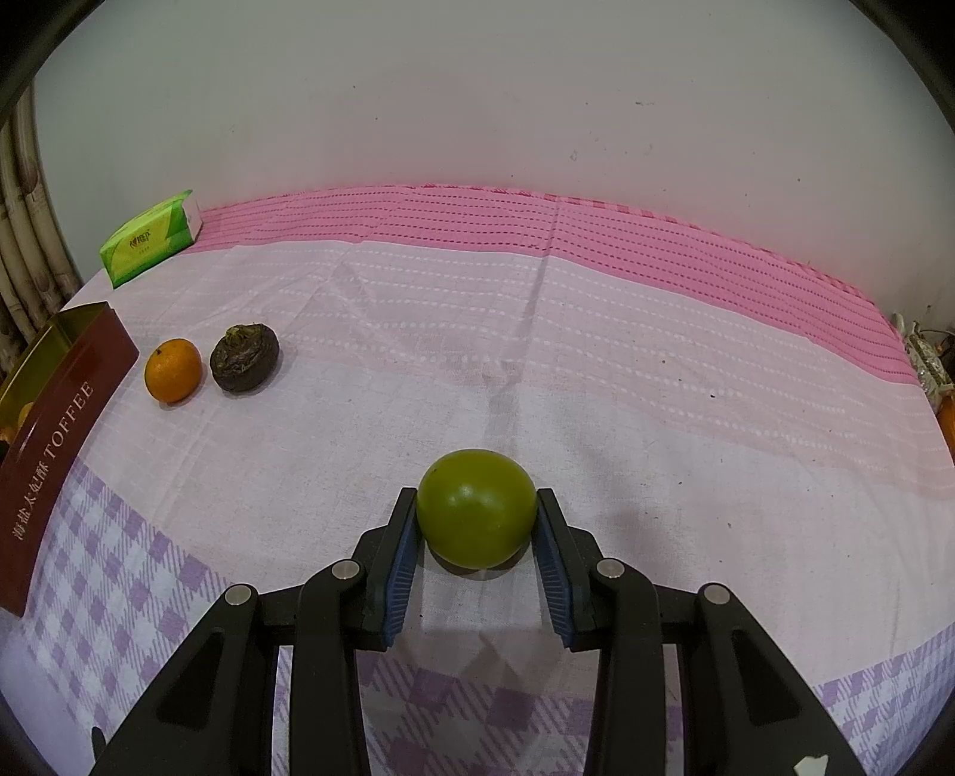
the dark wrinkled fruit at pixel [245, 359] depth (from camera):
15.1 centimetres.
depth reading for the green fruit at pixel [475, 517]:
9.7 centimetres.
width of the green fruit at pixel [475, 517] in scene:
3.6 centimetres.
